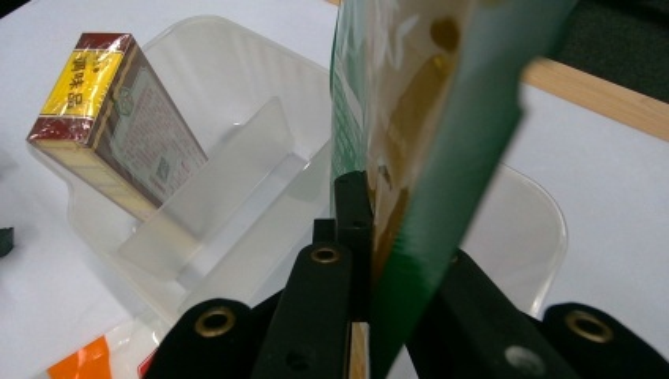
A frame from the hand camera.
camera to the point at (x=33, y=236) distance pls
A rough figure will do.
25 centimeters

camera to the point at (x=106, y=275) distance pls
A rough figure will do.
23 centimeters

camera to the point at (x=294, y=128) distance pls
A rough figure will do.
24 centimeters

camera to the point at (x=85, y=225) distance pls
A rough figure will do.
20 centimeters

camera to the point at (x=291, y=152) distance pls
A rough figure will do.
26 centimeters

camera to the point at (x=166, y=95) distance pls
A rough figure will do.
18 centimeters

